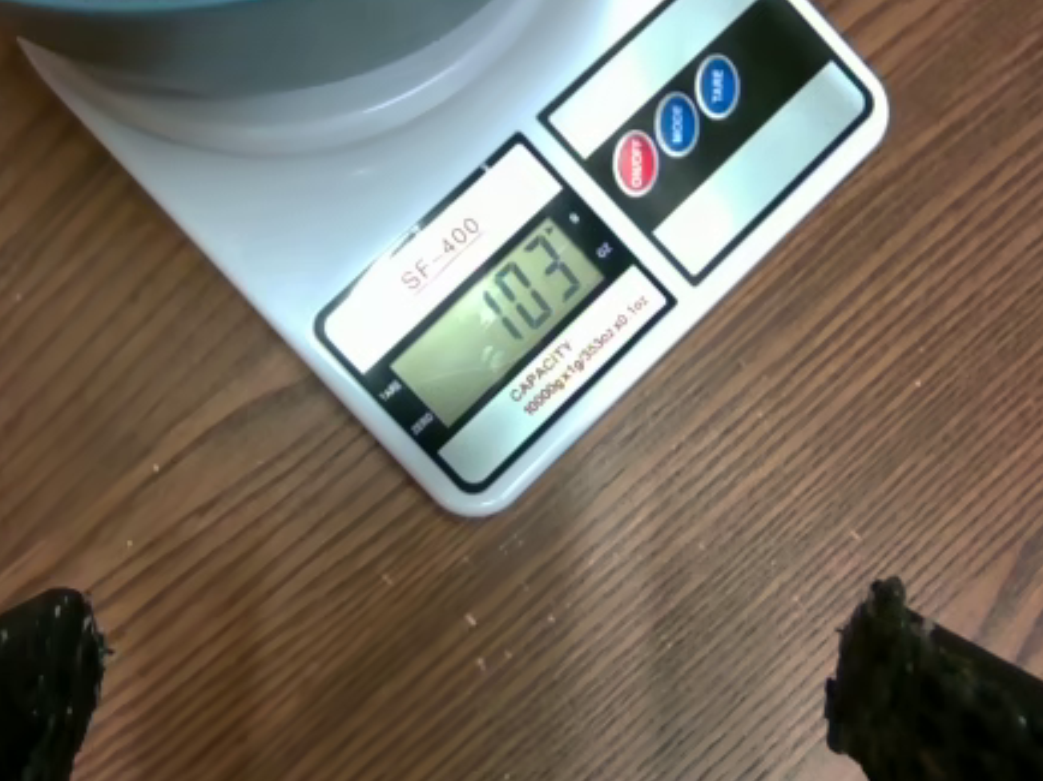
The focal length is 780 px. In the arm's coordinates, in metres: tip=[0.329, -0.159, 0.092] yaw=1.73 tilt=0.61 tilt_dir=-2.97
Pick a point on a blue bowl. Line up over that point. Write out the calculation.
Blue bowl: pixel (282, 34)
Going straight down, the gripper lands at: (480, 560)
Gap right in the image ≈ -0.031 m
Gap up in the image ≈ 0.086 m
Image right, in the arm's axes = (cos(yaw), sin(yaw)) = (cos(1.73), sin(1.73)) = (-0.159, 0.987)
Image up, in the arm's axes = (-sin(yaw), cos(yaw)) = (-0.987, -0.159)
Move = gap right × image right + gap up × image up = -0.031 × (-0.159, 0.987) + 0.086 × (-0.987, -0.159) = (-0.080, -0.044) m
New position = tip + move = (0.329, -0.159) + (-0.080, -0.044) = (0.249, -0.203) m
Length of the move = √((-0.080)² + (-0.044)²) = 0.091 m
Lined up before moving (within 0.02 m)? 0.091 ≥ 0.02, so no
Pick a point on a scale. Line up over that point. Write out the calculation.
Scale: pixel (481, 215)
Going straight down, the gripper lands at: (480, 560)
Gap right in the image ≈ 0.000 m
Gap up in the image ≈ 0.080 m
Image right, in the arm's axes = (cos(yaw), sin(yaw)) = (cos(1.73), sin(1.73)) = (-0.159, 0.987)
Image up, in the arm's axes = (-sin(yaw), cos(yaw)) = (-0.987, -0.159)
Move = gap right × image right + gap up × image up = 0.000 × (-0.159, 0.987) + 0.080 × (-0.987, -0.159) = (-0.079, -0.013) m
New position = tip + move = (0.329, -0.159) + (-0.079, -0.013) = (0.250, -0.172) m
Length of the move = √((-0.079)² + (-0.013)²) = 0.080 m
Lined up before moving (within 0.02 m)? 0.080 ≥ 0.02, so no
